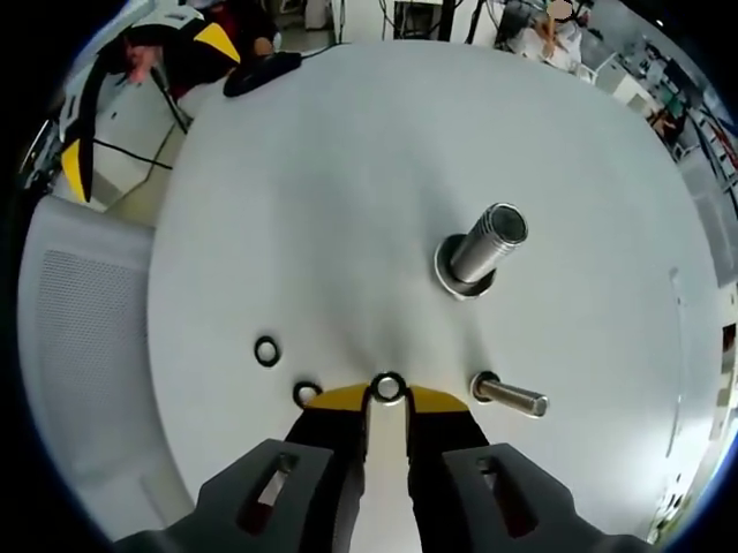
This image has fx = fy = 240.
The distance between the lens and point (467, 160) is 17 cm.
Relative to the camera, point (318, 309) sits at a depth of 14 cm.
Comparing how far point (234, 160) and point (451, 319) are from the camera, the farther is point (234, 160).
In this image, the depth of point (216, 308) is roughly 14 cm.
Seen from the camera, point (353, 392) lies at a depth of 10 cm.
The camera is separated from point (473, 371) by 13 cm.
